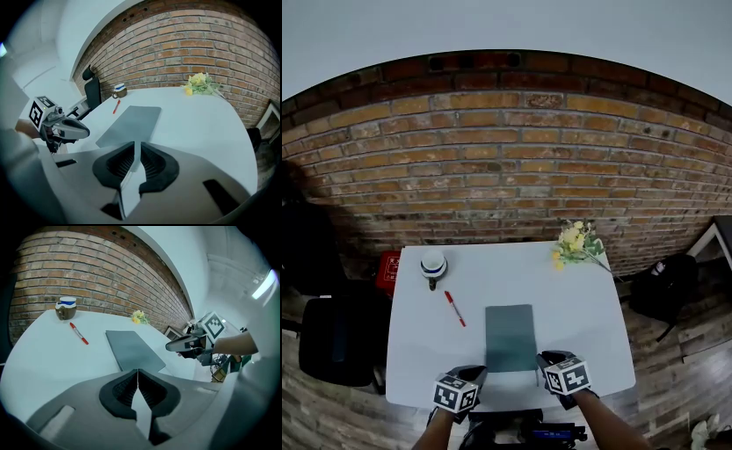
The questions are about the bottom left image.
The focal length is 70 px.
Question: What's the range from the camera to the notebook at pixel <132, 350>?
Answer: around 21.5 cm

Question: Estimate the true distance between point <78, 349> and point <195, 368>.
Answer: around 52.7 cm

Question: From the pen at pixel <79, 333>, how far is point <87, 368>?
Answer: around 13.3 cm

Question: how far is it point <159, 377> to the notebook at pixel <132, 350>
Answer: around 14.9 cm

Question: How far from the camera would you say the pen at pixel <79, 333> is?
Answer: around 17.9 cm

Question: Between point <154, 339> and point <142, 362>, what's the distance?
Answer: around 22.2 cm

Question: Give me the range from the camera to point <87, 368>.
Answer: around 11.6 cm

